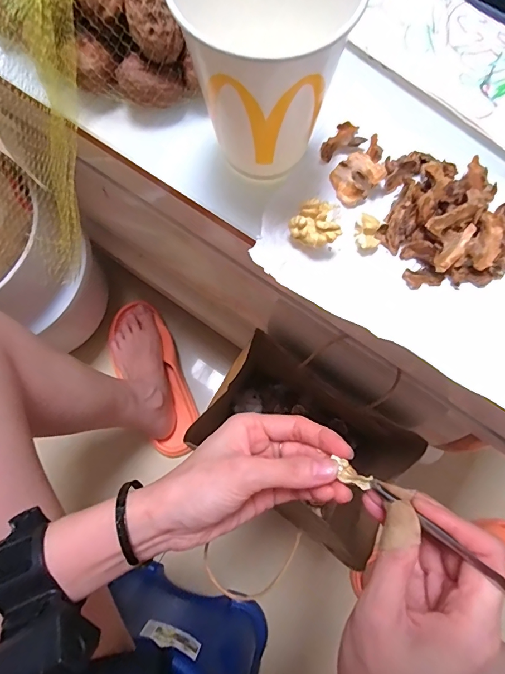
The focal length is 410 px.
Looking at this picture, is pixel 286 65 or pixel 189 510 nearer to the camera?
pixel 286 65

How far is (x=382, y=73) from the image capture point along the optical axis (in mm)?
278

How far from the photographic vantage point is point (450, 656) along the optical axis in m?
0.185

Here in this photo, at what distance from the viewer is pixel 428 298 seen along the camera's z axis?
0.239 m

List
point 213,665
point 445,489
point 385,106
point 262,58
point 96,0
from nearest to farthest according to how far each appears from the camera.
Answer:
point 262,58
point 96,0
point 385,106
point 213,665
point 445,489

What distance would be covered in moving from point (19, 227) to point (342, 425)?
0.516 meters

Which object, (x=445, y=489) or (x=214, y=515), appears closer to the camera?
(x=214, y=515)

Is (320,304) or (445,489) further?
(445,489)

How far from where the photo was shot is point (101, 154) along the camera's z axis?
493mm

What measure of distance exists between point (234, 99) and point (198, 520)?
0.225 meters

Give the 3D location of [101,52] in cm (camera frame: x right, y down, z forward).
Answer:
(-9.2, -17.4, 25.0)

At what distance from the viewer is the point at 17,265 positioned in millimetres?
452

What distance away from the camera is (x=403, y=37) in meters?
0.281

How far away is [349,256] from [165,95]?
153 mm

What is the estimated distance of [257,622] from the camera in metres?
0.612

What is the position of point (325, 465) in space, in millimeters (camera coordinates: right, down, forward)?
(44, 78, 248)

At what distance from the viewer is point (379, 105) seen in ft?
0.888

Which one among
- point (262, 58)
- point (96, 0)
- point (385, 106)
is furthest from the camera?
point (385, 106)

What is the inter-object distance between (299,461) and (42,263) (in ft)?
1.280

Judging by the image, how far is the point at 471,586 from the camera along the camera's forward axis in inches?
7.63

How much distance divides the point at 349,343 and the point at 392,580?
0.194 metres

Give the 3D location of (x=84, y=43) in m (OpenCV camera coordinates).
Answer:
(-0.102, -0.178, 0.248)

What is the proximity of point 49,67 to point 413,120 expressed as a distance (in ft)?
0.758
